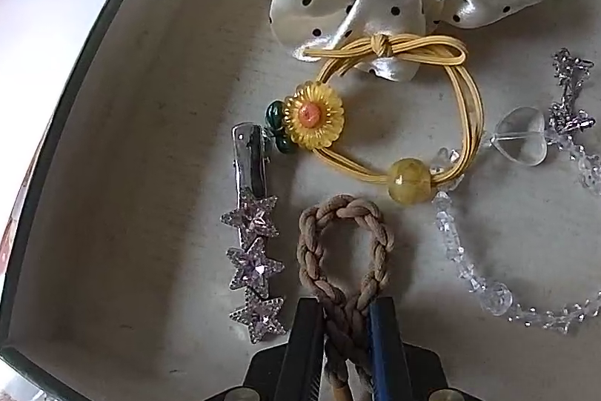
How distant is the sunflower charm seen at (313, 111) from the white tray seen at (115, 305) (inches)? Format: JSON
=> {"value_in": 3.4}
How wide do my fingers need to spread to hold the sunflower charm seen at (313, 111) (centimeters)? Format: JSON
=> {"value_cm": 1.7}
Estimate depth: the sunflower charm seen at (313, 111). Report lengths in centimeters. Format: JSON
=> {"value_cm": 12.5}
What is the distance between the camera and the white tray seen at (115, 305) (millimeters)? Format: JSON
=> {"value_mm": 128}
